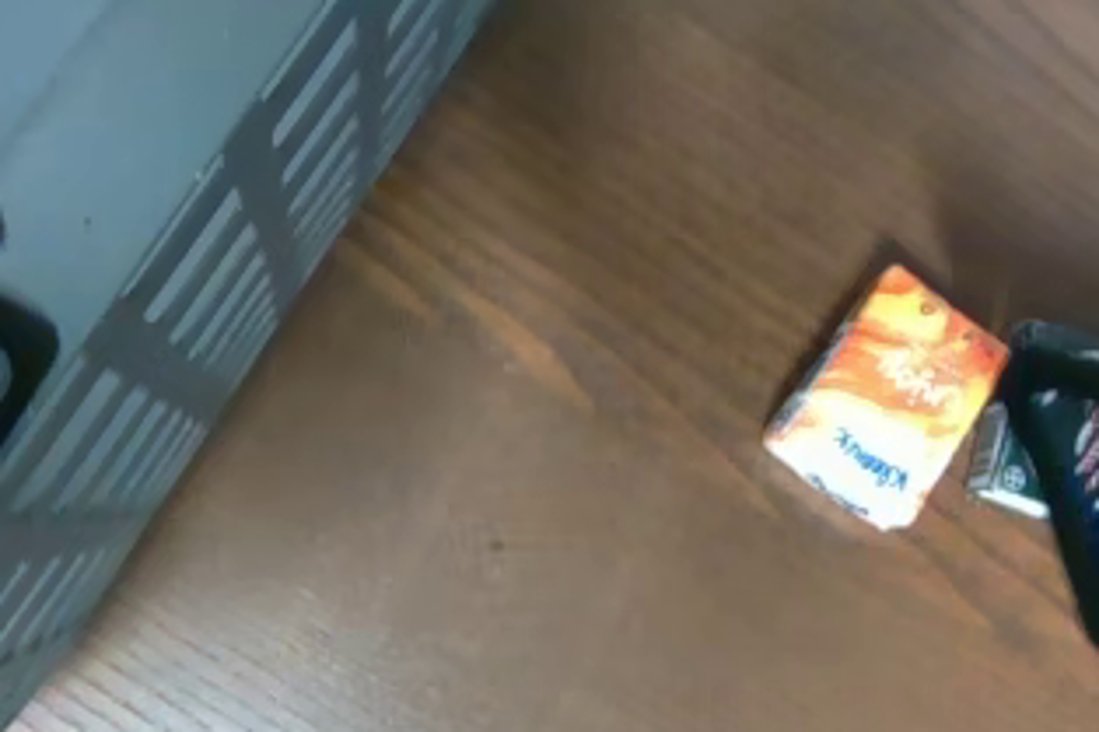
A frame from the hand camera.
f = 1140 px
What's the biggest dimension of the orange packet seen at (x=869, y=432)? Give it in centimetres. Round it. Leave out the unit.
7
